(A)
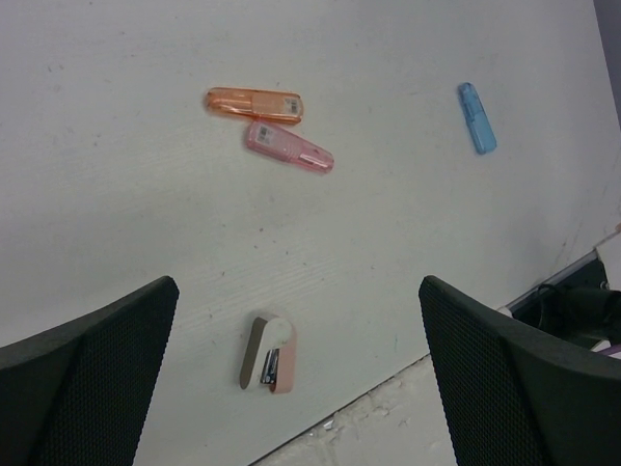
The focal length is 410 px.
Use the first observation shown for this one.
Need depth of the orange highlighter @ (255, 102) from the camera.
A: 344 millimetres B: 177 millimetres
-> A: 344 millimetres
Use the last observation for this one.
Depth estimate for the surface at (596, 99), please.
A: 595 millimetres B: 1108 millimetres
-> A: 595 millimetres
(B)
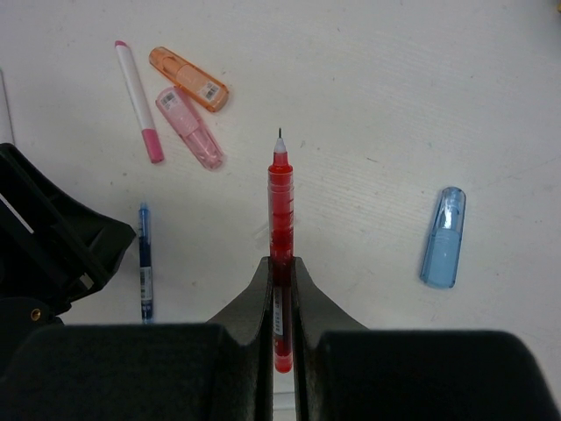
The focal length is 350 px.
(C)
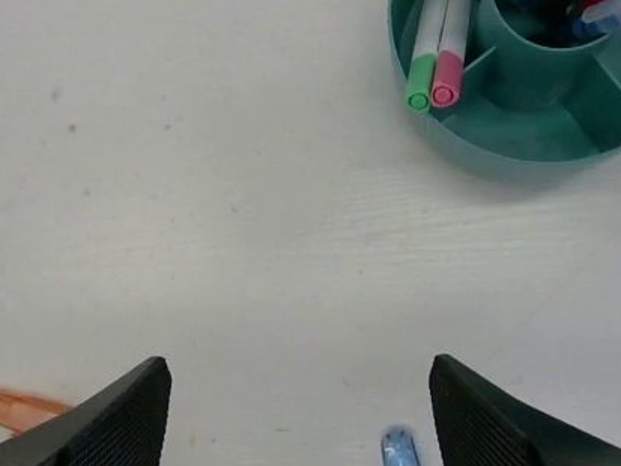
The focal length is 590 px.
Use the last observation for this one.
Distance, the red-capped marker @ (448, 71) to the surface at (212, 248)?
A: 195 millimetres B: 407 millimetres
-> A: 195 millimetres
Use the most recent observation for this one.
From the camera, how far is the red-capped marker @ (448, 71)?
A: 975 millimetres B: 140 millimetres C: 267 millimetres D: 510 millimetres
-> C: 267 millimetres
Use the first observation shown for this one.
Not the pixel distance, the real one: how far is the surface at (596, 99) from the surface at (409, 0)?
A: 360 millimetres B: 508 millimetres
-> A: 360 millimetres
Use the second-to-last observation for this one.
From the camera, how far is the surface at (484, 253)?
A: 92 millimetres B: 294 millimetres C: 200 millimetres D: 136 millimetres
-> B: 294 millimetres
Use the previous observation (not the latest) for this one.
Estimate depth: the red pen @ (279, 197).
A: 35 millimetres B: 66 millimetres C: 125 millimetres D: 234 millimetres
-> C: 125 millimetres
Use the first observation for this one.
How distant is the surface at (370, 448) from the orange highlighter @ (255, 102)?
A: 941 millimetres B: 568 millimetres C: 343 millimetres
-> C: 343 millimetres
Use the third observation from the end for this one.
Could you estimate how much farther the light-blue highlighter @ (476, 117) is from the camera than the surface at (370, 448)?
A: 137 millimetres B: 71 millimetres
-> B: 71 millimetres
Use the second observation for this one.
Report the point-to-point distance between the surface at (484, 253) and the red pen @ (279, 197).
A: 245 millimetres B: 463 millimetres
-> A: 245 millimetres
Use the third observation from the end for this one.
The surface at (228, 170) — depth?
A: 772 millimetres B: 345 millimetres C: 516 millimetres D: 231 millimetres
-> B: 345 millimetres
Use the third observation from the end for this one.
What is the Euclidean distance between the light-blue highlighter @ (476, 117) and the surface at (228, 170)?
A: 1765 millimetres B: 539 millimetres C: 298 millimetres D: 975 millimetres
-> C: 298 millimetres
